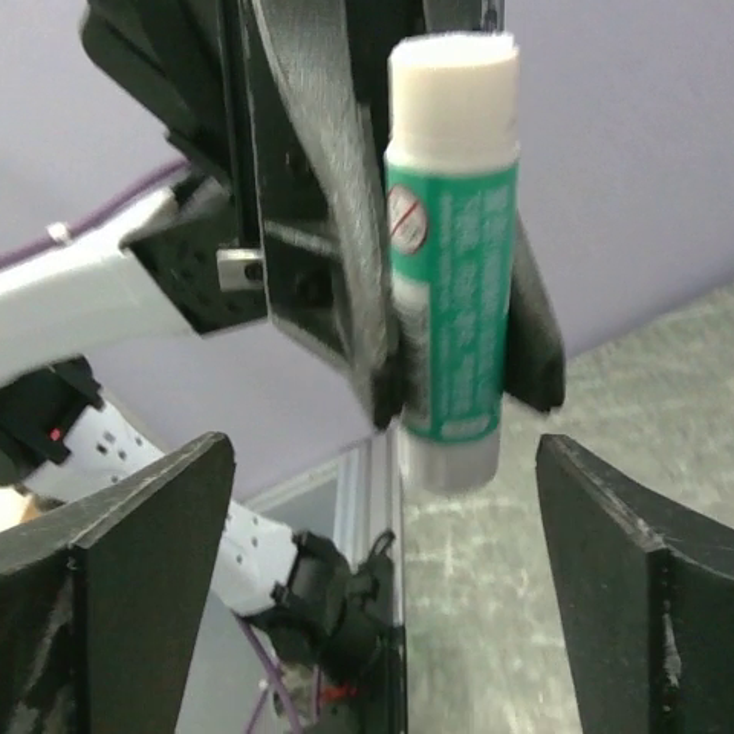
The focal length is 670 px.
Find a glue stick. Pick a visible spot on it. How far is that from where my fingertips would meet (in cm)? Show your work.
Where the fingertips would meet: pixel (385, 447), depth ≈ 14.9 cm
Glue stick: pixel (454, 69), depth ≈ 9.1 cm
Forward = object depth - fingertip depth = 9.1 - 14.9 = -5.8 cm
Right of the fingertips ≈ 1.2 cm
Down from the fingertips ≈ -5.9 cm
Distance = √(forward² + right² + down²) = √((-5.8)² + 1.2² + (-5.9)²) = 8.4 cm
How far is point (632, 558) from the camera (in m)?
0.087
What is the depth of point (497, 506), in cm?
66.0
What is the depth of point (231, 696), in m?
0.666
